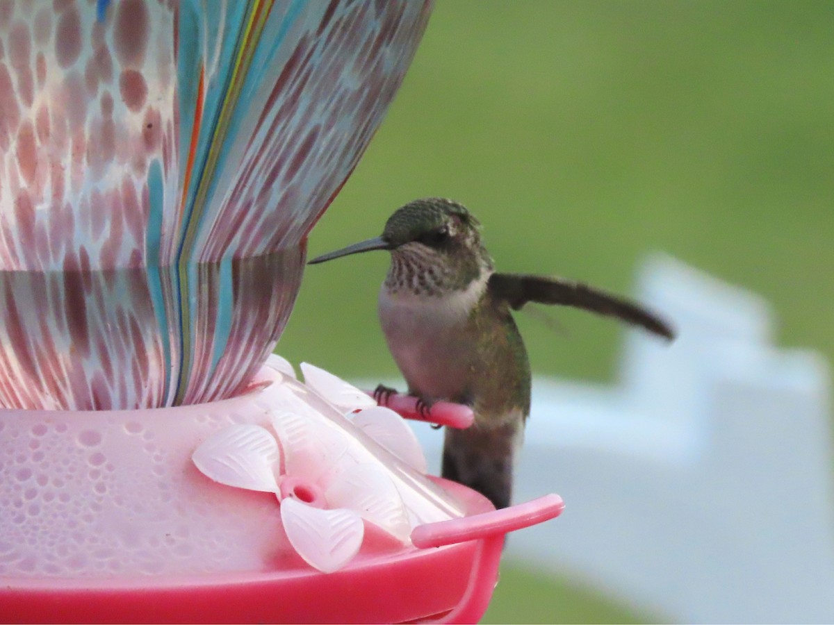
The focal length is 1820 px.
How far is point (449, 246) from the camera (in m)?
0.404
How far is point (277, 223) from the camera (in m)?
0.291
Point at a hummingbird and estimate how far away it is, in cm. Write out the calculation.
Position in the image: (468, 332)
Endpoints: (416, 200), (509, 503)
Size in the image = sqrt((509 - 416)^2 + (503 - 200)^2) = 317 px
Actual size: about 7.2 cm
Distance = focal length * actual size / size in the image = 1820 * 7.2 / 317 = 41.3 cm
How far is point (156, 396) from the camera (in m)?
0.283
